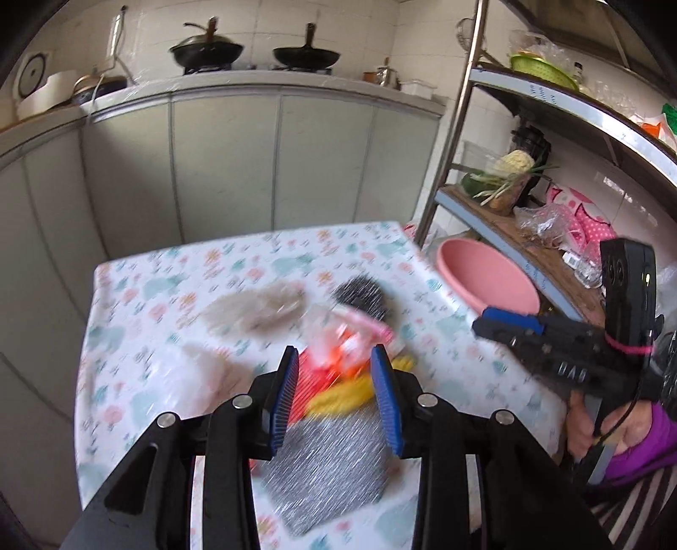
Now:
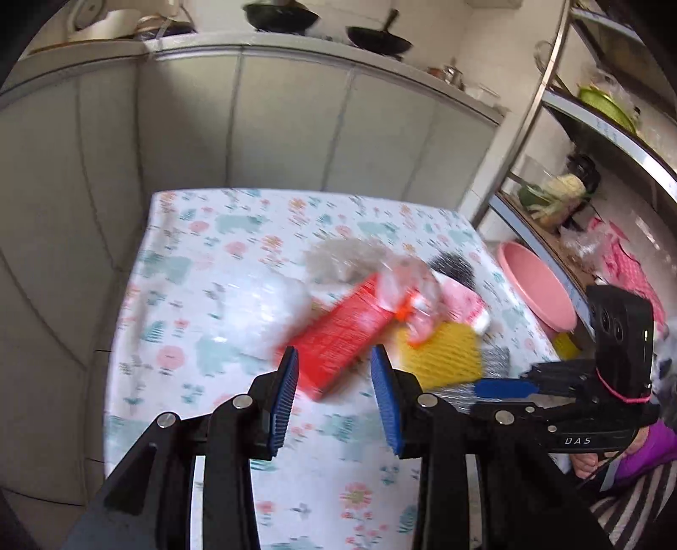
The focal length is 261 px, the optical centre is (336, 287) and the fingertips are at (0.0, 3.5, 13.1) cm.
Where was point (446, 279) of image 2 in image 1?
[347, 310]
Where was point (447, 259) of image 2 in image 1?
[349, 286]
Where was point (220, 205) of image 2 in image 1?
[146, 271]
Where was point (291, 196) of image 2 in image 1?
[207, 249]
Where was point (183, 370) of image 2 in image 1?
[123, 423]
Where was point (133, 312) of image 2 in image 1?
[84, 379]
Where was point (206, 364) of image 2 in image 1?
[138, 416]
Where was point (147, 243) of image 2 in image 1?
[91, 318]
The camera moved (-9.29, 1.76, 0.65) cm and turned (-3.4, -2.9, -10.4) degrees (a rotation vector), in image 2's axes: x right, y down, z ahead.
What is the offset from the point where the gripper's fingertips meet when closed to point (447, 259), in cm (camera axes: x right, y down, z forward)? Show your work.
Match in image 1: (349, 286)
Lens distortion: too large to triangulate
Depth by eye ≈ 27.5 cm
Right of the camera ≈ 12.4 cm
Down from the camera ≈ -3.2 cm
From the fingertips = (right, down, depth) − fingertips = (12.4, -3.2, 27.5) − (0.0, 3.5, 13.1) = (12.4, -6.7, 14.4) cm
Is that point where the fingertips would close? no
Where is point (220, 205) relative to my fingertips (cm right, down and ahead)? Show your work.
Match in image 1: (146, 271)
Lens distortion: too large to triangulate
Depth by eye ≈ 29.5 cm
Right of the camera ≈ -14.8 cm
Down from the camera ≈ -10.4 cm
From the fingertips = (right, down, depth) − fingertips = (-14.8, -10.4, 29.5) − (0.0, 3.5, 13.1) = (-14.8, -13.9, 16.4) cm
Is that point where the fingertips would close? no
